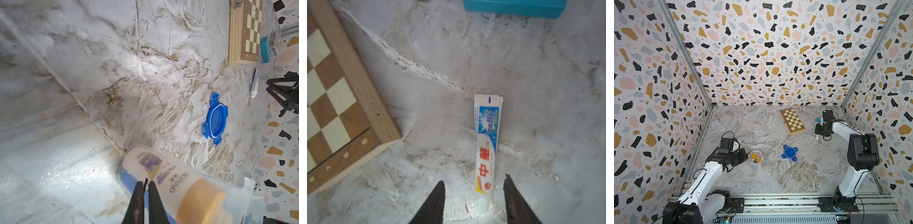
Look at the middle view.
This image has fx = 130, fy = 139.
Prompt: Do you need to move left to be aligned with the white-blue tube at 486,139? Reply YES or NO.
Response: NO.

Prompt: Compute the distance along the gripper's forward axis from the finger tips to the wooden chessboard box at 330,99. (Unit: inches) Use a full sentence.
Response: For the fingertips to be even with the wooden chessboard box at 330,99, the arm must advance 2.1 inches.

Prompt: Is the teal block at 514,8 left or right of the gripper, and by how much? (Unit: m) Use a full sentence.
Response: Relative to the jaws, the side-to-side position of the teal block at 514,8 is 0.035 meters right.

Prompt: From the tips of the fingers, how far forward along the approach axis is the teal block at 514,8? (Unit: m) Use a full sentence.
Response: The forward offset of the teal block at 514,8 from the gripper's fingertips along the gripper's pointing direction is 0.084 meters.

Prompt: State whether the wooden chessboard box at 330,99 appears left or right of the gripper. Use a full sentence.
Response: With respect to the fingers, the wooden chessboard box at 330,99 is located on the left.

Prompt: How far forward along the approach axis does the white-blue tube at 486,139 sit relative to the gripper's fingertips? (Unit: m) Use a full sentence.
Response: The axial distance from the jaws to the white-blue tube at 486,139 is 0.037 meters.

